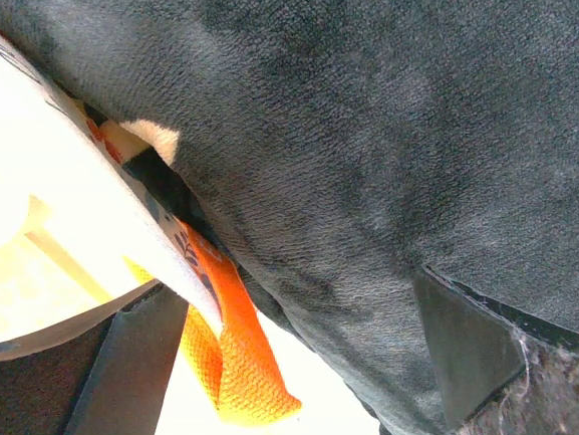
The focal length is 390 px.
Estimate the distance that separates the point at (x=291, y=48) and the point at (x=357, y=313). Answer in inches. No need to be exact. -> About 5 in, straight-line.
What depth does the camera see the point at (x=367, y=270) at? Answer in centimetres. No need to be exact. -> The point at (x=367, y=270) sits about 16 cm away.
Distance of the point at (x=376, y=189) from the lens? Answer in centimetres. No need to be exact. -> The depth is 14 cm.
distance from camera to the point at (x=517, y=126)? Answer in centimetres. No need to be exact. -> Its depth is about 12 cm.
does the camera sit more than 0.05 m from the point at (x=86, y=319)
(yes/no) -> Yes
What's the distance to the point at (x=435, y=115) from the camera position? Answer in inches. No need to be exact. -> Looks like 5 in.
